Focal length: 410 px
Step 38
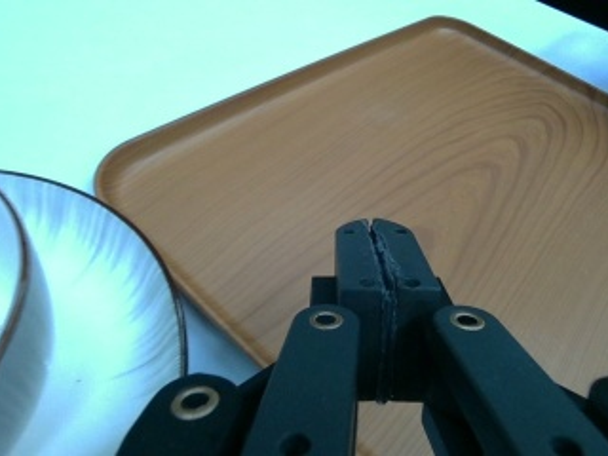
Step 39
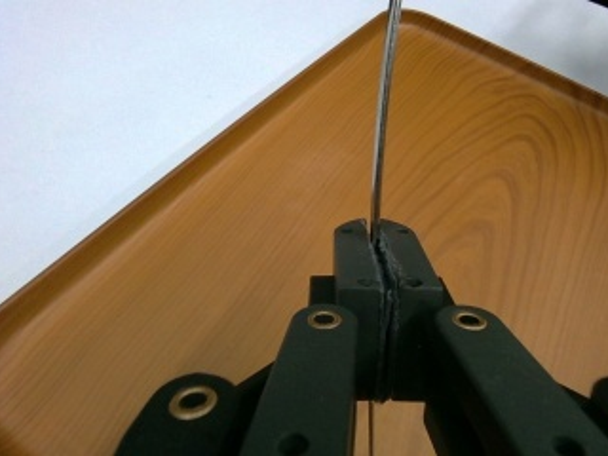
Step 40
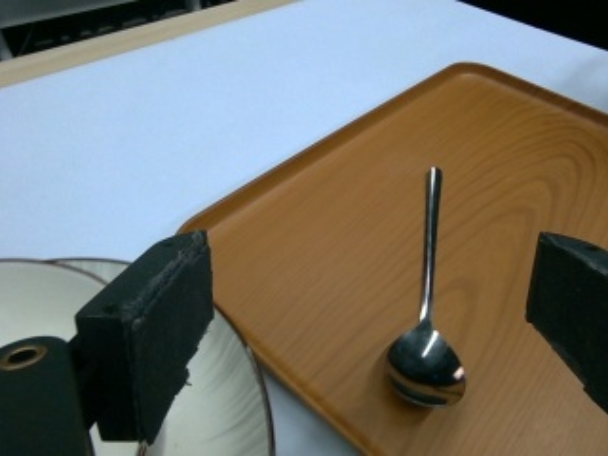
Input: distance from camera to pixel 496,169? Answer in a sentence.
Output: Pixel 496,169 is at a depth of 31.2 cm.
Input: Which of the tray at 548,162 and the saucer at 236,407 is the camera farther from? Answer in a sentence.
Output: Depth comparison of the tray at 548,162 and the saucer at 236,407: the farther is the tray.
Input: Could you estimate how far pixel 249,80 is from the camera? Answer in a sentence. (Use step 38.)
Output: The camera sees pixel 249,80 at a depth of 30.4 cm.
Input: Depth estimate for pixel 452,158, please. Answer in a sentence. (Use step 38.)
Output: The distance from the camera to pixel 452,158 is 27.1 cm.
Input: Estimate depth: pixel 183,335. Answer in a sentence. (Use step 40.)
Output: Pixel 183,335 is at a depth of 8.2 cm.
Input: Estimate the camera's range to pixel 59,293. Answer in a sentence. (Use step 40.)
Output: The camera depth at pixel 59,293 is 14.8 cm.
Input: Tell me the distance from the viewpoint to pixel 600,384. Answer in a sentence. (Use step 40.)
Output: Pixel 600,384 is at a depth of 7.2 cm.
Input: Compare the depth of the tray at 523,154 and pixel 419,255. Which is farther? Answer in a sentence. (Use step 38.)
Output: In terms of distance to the camera, between the tray at 523,154 and pixel 419,255 the larger belongs to the tray at 523,154.
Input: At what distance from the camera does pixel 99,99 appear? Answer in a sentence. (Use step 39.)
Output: As far as I can tell, pixel 99,99 is 25.4 cm from the camera.
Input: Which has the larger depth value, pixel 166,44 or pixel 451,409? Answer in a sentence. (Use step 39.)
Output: Between pixel 166,44 and pixel 451,409, the greater distance from the camera belongs to pixel 166,44.
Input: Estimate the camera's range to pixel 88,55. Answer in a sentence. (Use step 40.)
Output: In camera coordinates, pixel 88,55 has a depth of 42.7 cm.
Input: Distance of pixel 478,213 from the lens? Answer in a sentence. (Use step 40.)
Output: The camera sees pixel 478,213 at a depth of 27.8 cm.
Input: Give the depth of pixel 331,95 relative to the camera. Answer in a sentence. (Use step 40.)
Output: The distance between the lens and pixel 331,95 is 38.3 cm.
